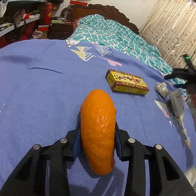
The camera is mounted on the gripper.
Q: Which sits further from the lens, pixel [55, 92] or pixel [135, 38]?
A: Pixel [135, 38]
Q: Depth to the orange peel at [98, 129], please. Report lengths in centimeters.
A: 8.1 cm
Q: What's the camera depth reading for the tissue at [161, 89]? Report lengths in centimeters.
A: 31.3 cm
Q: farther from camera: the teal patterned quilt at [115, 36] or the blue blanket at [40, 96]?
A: The teal patterned quilt
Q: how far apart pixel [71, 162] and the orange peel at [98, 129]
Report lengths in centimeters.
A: 6.2 cm
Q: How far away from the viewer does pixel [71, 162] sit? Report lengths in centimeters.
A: 9.2 cm
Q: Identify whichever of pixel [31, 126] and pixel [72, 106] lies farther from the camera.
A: Pixel [72, 106]
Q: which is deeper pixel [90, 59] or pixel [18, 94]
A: Pixel [90, 59]
